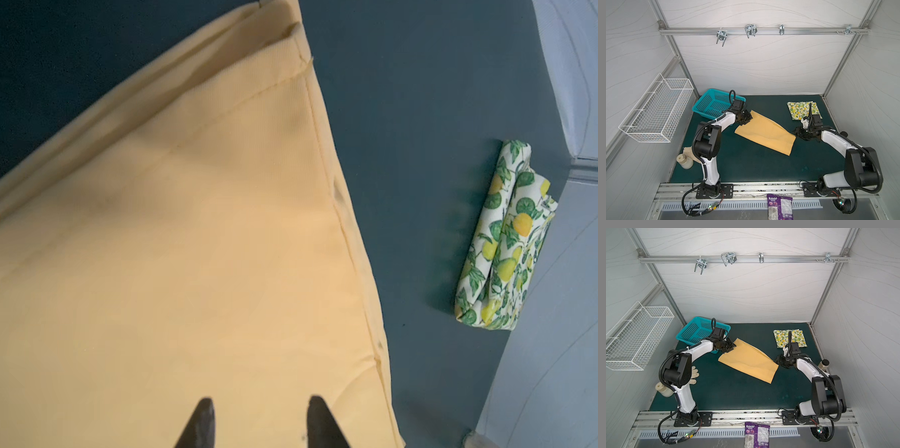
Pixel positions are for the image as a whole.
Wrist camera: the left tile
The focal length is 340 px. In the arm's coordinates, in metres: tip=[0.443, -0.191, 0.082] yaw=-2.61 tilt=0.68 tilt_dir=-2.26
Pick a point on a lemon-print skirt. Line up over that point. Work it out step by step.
Lemon-print skirt: pixel (504, 241)
Spot straight below the gripper: (163, 325)
Offset right in the image ≈ 0.350 m
Offset up in the image ≈ -0.022 m, after correcting for the viewing angle (in raw pixels, the point is above the landing spot)
Image right, in the arm's axes = (cos(yaw), sin(yaw)) = (cos(-2.61), sin(-2.61)) = (-0.862, -0.507)
Image up, in the arm's axes = (-sin(yaw), cos(yaw)) = (0.507, -0.862)
Move = offset right * image right + offset up * image up = 0.350 * (-0.862, -0.507) + (-0.022) * (0.507, -0.862) = (-0.313, -0.158) m
Goal = tip + move = (0.443, -0.191) + (-0.313, -0.158) = (0.130, -0.349) m
Distance to move = sqrt((-0.313)^2 + (-0.158)^2) = 0.351 m
Lined up before the move (within 0.02 m)? 0.351 >= 0.02, so no
